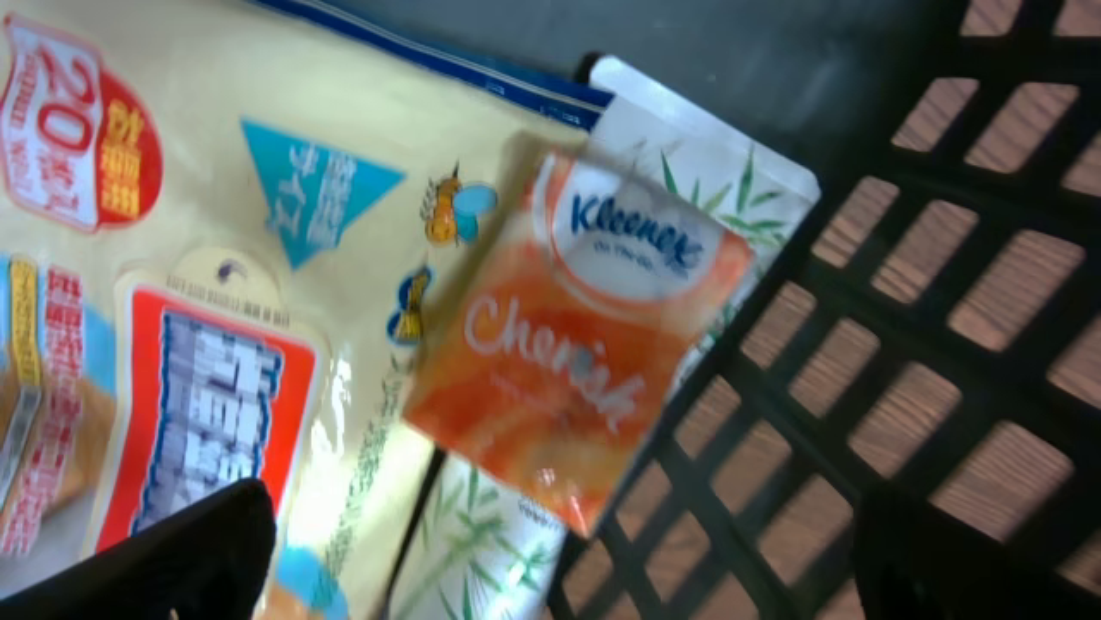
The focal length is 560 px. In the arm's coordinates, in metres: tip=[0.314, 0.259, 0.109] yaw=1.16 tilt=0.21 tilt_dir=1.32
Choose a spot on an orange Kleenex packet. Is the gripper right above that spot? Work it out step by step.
Orange Kleenex packet: at (585, 345)
Where the gripper would land: (518, 405)
Offset right in the image: about 0.015 m
Offset up in the image: about 0.014 m
Image right, in the arm's axes = (cos(yaw), sin(yaw)) = (cos(1.16), sin(1.16)) = (0.399, 0.917)
Image up, in the arm's axes = (-sin(yaw), cos(yaw)) = (-0.917, 0.399)
Move = offset right * image right + offset up * image up = 0.015 * (0.399, 0.917) + 0.014 * (-0.917, 0.399) = (-0.007, 0.019) m
Target = tip + move = (0.314, 0.259) + (-0.007, 0.019) = (0.307, 0.278) m
Length of the move = sqrt((-0.007)^2 + 0.019^2) = 0.02025 m
Lined up (within 0.02 m)? 0.02025 >= 0.02, so no
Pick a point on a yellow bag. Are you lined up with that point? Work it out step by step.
Yellow bag: at (207, 345)
Where the gripper would land: (518, 405)
Offset right in the image: about -0.068 m
Offset up in the image: about 0.011 m
Image right, in the arm's axes = (cos(yaw), sin(yaw)) = (cos(1.16), sin(1.16)) = (0.399, 0.917)
Image up, in the arm's axes = (-sin(yaw), cos(yaw)) = (-0.917, 0.399)
Move = offset right * image right + offset up * image up = -0.068 * (0.399, 0.917) + 0.011 * (-0.917, 0.399) = (-0.037, -0.058) m
Target = tip + move = (0.314, 0.259) + (-0.037, -0.058) = (0.277, 0.201) m
Length of the move = sqrt((-0.037)^2 + (-0.058)^2) = 0.069 m
Lined up (within 0.02 m)? 0.069 >= 0.02, so no
